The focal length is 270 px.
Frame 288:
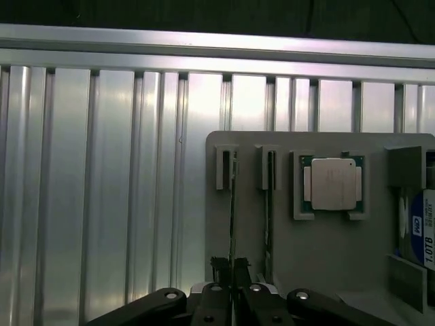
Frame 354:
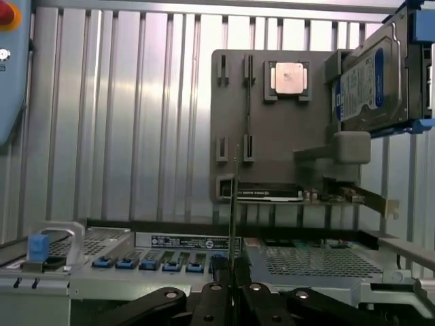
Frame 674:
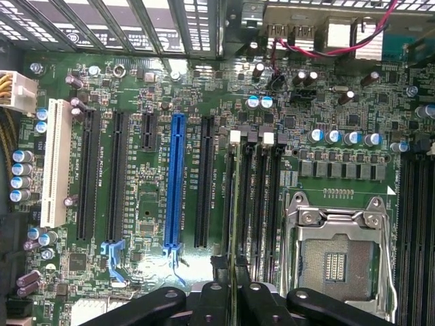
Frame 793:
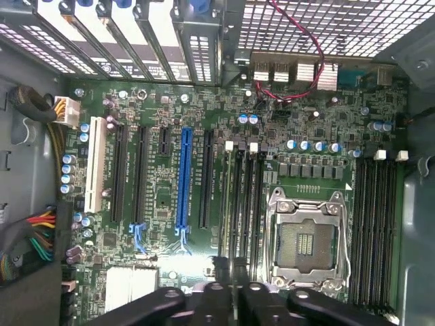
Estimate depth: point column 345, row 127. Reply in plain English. I'd say 25.2 centimeters.
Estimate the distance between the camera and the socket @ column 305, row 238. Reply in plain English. Its depth is about 24.8 centimeters.
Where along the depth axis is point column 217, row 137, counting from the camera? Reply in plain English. That's 25.1 centimeters.
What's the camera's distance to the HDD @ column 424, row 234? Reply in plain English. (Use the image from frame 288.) It's about 20.2 centimeters away.
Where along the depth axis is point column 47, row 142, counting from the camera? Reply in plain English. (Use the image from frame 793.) About 23.7 centimeters from the camera.
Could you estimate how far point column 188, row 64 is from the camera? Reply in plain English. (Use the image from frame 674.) Approximately 19.1 centimeters.
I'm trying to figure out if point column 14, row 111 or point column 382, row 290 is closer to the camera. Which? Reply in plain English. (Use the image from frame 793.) I'd say point column 14, row 111.
